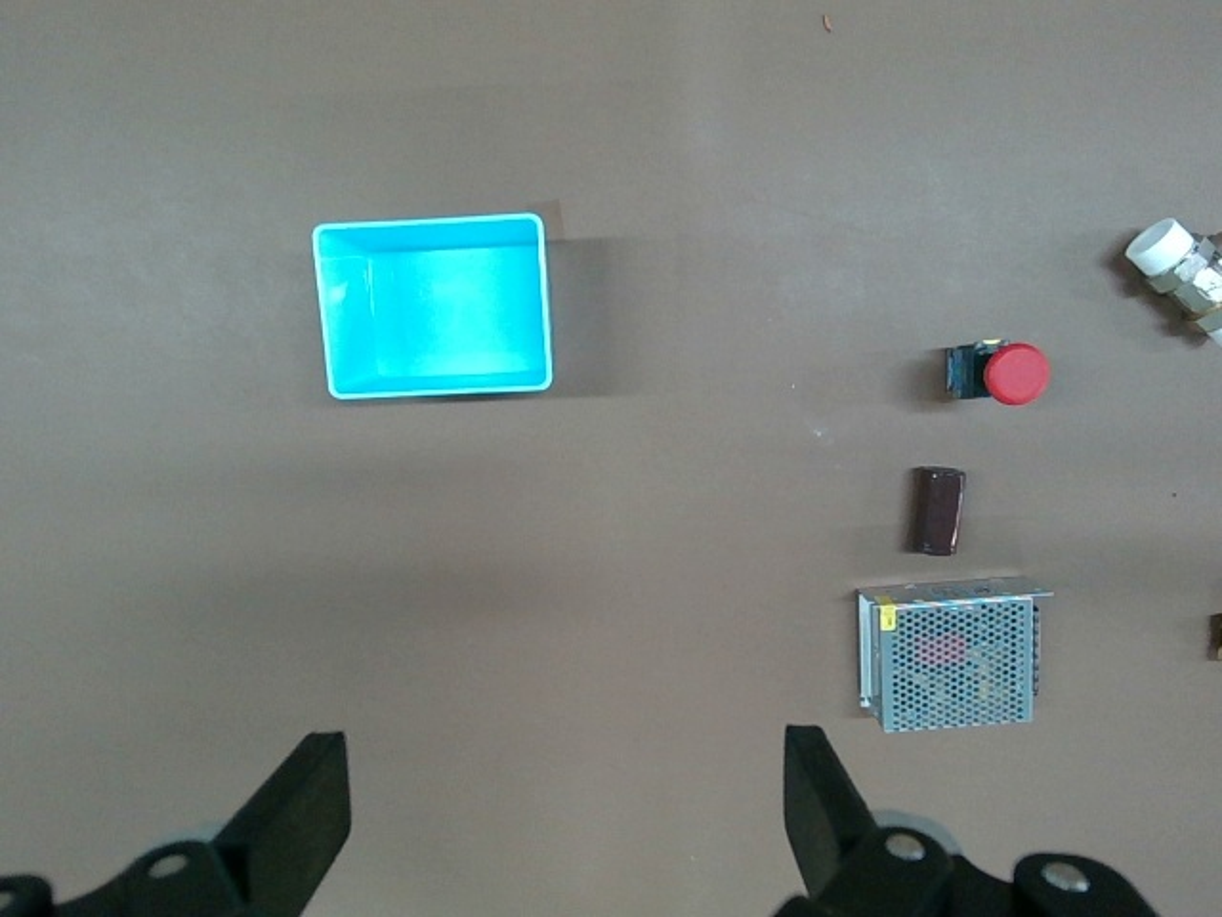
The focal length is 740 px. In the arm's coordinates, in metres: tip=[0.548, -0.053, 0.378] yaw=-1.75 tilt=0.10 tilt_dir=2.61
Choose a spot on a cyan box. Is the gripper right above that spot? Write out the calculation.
Cyan box: at (434, 308)
Going straight down, the gripper lands at: (621, 456)
Offset right in the image ≈ -0.133 m
Offset up in the image ≈ 0.110 m
Image right, in the arm's axes = (cos(yaw), sin(yaw)) = (cos(-1.75), sin(-1.75)) = (-0.178, -0.984)
Image up, in the arm's axes = (-sin(yaw), cos(yaw)) = (0.984, -0.178)
Move = offset right · image right + offset up · image up = -0.133 · (-0.178, -0.984) + 0.110 · (0.984, -0.178) = (0.132, 0.111) m
Target = tip + move = (0.548, -0.053) + (0.132, 0.111) = (0.680, 0.058) m
Distance to move = √(0.132² + 0.111²) = 0.172 m
Lined up (within 0.02 m)? 0.172 ≥ 0.02, so no
